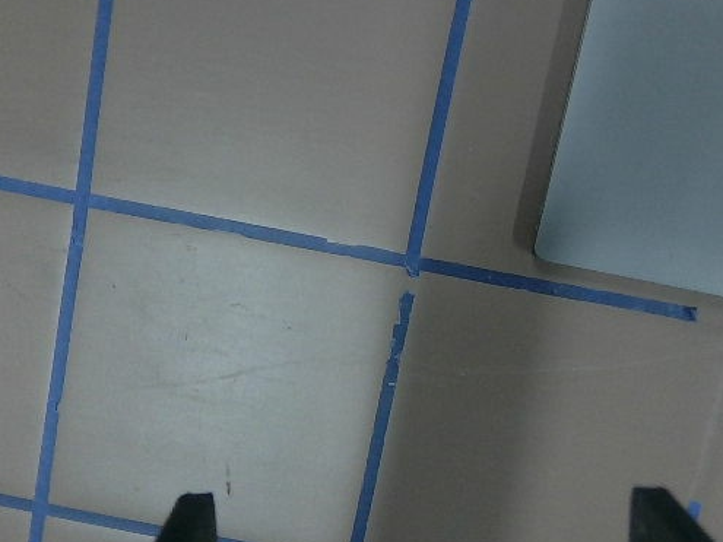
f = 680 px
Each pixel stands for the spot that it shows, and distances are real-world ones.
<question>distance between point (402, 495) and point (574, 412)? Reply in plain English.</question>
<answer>Looks like 143mm.</answer>
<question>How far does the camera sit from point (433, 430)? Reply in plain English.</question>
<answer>506mm, roughly.</answer>
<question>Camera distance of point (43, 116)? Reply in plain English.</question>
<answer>Its depth is about 481mm.</answer>
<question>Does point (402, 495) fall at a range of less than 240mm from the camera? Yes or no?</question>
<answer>no</answer>
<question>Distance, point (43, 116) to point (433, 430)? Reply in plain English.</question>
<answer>My estimate is 362mm.</answer>
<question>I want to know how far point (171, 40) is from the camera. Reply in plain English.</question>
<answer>Approximately 469mm.</answer>
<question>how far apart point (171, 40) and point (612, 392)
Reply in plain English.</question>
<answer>It's about 405mm.</answer>
